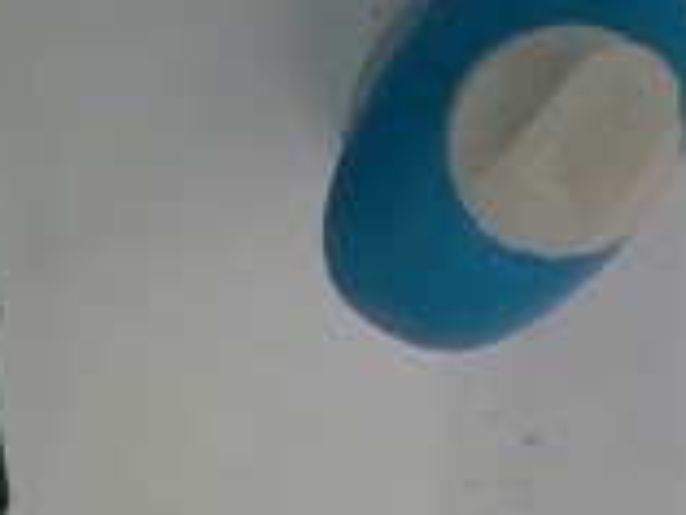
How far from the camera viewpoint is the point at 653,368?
0.338m

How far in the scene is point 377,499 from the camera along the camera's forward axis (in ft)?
1.161

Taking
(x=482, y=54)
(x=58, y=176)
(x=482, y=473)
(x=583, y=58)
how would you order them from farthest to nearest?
(x=482, y=473) > (x=58, y=176) > (x=482, y=54) > (x=583, y=58)

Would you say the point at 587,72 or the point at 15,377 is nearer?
the point at 587,72

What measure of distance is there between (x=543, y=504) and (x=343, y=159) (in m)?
0.226

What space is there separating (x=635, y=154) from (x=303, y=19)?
0.675 feet

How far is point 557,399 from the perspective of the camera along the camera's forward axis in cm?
34.2

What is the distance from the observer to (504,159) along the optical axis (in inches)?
5.04

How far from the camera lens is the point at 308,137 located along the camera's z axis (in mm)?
323

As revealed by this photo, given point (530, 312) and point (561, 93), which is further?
point (530, 312)

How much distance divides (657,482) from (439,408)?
0.286 feet

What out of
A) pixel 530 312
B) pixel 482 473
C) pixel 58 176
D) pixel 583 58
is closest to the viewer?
pixel 583 58

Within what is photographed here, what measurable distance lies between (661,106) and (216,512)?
10.83 inches

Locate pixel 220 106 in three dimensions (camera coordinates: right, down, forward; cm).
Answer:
(-4.0, -5.1, 32.1)

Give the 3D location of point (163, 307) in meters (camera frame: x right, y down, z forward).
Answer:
(-0.063, 0.018, 0.339)

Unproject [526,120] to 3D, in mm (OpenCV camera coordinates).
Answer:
(24, -18, 125)

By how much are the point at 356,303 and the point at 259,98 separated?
0.155 meters

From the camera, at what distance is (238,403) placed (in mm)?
346

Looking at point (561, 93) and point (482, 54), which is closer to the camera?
point (561, 93)

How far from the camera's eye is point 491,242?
15.1cm

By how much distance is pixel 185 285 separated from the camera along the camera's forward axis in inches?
13.26

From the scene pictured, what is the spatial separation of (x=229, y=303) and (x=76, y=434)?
0.077 m

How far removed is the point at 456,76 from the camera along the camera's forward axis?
0.482 ft
